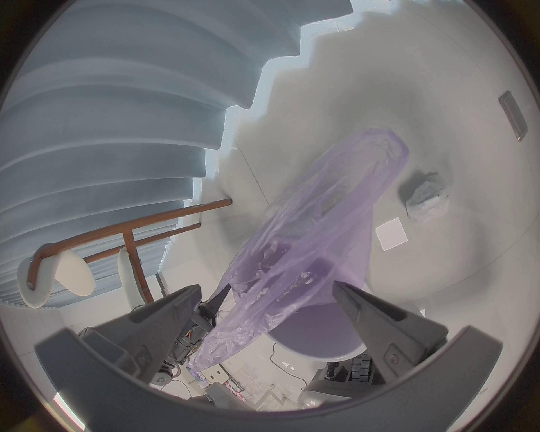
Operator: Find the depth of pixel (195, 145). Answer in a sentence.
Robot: The distance between the lens and pixel (195, 145) is 0.46 m.
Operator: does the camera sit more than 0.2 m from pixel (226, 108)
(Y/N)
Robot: Y
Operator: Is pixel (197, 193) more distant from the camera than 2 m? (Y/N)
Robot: N
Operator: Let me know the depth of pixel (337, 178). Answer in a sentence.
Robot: Pixel (337, 178) is at a depth of 0.34 m.
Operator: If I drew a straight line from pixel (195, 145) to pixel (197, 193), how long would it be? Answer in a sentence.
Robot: Pixel (195, 145) and pixel (197, 193) sit about 0.36 m from each other.
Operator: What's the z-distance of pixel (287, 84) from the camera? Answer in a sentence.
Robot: The z-distance from the camera to pixel (287, 84) is 0.35 m.
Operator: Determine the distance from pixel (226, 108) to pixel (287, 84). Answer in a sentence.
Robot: Taking depth into account, pixel (226, 108) and pixel (287, 84) are 0.24 m apart.
